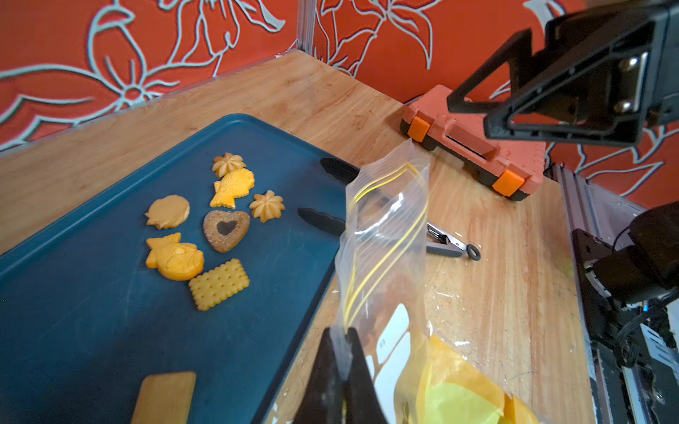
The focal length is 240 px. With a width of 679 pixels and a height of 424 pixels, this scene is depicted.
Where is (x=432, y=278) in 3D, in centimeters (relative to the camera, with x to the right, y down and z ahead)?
(11.4, 8.8, 30.7)

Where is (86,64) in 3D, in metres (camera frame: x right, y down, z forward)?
(-0.364, -0.185, 0.334)

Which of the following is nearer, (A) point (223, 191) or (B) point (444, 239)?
(A) point (223, 191)

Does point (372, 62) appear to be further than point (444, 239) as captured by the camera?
Yes

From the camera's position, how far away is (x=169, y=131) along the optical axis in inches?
14.32

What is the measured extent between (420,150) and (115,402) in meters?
0.50

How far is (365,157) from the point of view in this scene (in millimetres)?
429

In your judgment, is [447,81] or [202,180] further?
[447,81]

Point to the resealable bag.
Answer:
[385, 228]

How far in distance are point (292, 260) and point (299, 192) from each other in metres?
0.10

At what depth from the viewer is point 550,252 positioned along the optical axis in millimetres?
381

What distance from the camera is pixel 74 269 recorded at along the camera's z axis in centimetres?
22.2

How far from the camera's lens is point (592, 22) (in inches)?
6.94

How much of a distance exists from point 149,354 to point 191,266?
0.232ft

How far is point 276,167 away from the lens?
0.36m

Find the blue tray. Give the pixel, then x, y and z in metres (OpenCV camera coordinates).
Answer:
[92, 312], at (-0.219, 0.088, 0.207)

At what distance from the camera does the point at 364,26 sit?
0.62 m

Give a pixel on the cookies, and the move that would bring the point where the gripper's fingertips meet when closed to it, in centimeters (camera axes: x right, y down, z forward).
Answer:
(216,228), offset (-14.3, -2.6, 17.1)

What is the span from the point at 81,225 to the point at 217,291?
16.4 centimetres

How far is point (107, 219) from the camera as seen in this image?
257 millimetres
